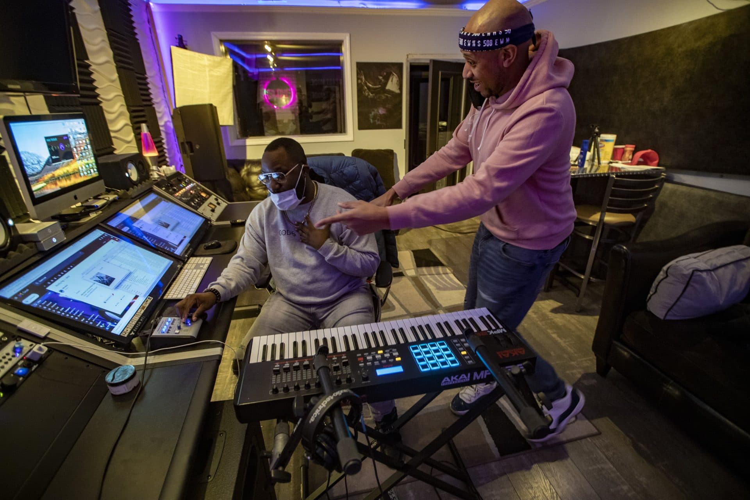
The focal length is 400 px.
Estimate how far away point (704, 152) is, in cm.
236.8
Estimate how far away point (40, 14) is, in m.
1.654
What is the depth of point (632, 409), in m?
1.789
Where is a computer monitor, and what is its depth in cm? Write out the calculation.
Position in the image: (160, 225)
Endpoints: (115, 214), (202, 235)
Size in the image = sqrt((202 - 115)^2 + (235 - 214)^2) = 89 px
Actual size: about 40.5 cm
Distance from the camera = focal length * actual size / size in the image = 400 * 40.5 / 89 = 182.0 cm
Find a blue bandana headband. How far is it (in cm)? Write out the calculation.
Position in the image: (495, 38)
Endpoints: (458, 43), (533, 33)
Size in the image = sqrt((533 - 458)^2 + (43 - 33)^2) = 76 px
Actual size: about 20.3 cm
Distance from the camera = focal length * actual size / size in the image = 400 * 20.3 / 76 = 106.8 cm
